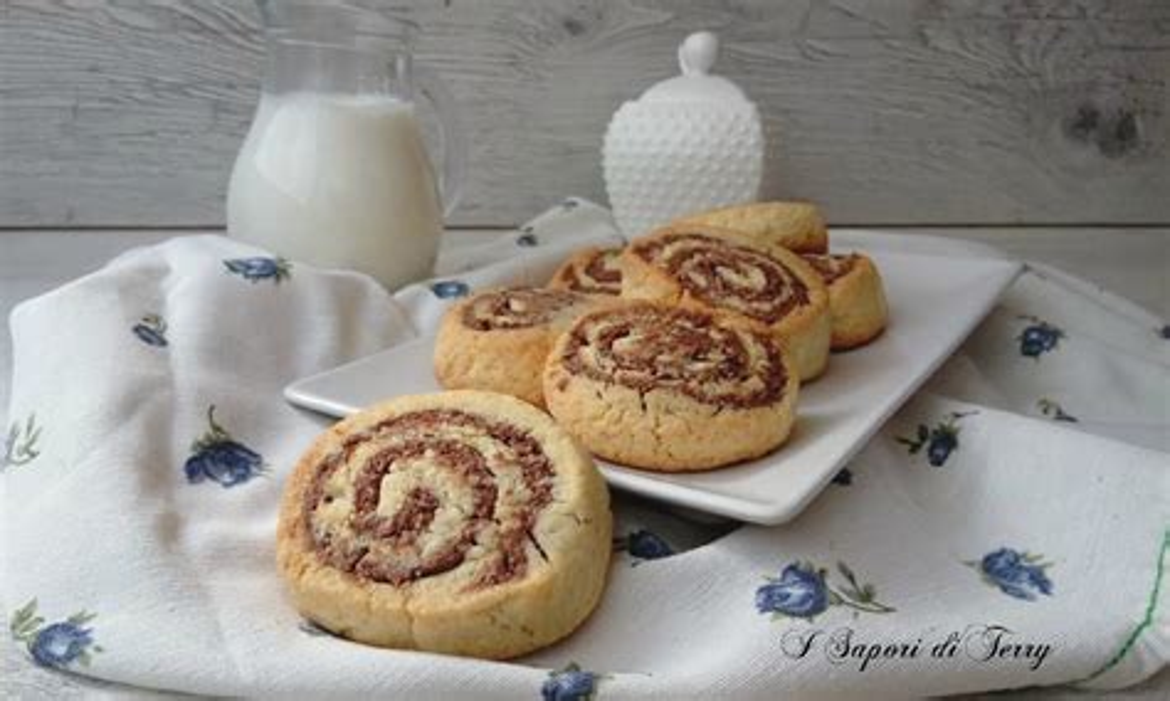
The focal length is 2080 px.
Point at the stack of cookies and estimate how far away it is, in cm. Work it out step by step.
Location: (672, 336)
Endpoints: (440, 381), (879, 297)
Size in pixels = √((879 − 440)² + (381 − 297)²) = 447 px
Actual size ≈ 13.2 cm
Distance from the camera = focal length × actual size / size in pixels = 2080 × 13.2 / 447 = 61.4 cm
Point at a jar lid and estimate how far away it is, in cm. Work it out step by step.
Location: (697, 77)
Endpoints: (643, 95), (736, 85)
Size in pixels = √((736 − 643)² + (95 − 85)²) = 94 px
Actual size ≈ 3.7 cm
Distance from the camera = focal length × actual size / size in pixels = 2080 × 3.7 / 94 = 81.9 cm
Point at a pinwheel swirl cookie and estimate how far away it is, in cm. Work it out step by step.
Location: (448, 526)
Endpoints: (280, 524), (610, 531)
Size in pixels = √((610 − 280)² + (531 − 524)²) = 330 px
Actual size ≈ 8.2 cm
Distance from the camera = focal length × actual size / size in pixels = 2080 × 8.2 / 330 = 51.7 cm
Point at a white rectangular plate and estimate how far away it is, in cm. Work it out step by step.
Location: (823, 406)
Endpoints: (290, 401), (1010, 282)
Size in pixels = √((1010 − 290)² + (401 − 282)²) = 730 px
Actual size ≈ 21.9 cm
Distance from the camera = focal length × actual size / size in pixels = 2080 × 21.9 / 730 = 62.4 cm
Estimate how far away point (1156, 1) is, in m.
0.933
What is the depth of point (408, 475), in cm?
53.1
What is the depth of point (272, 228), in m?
0.726
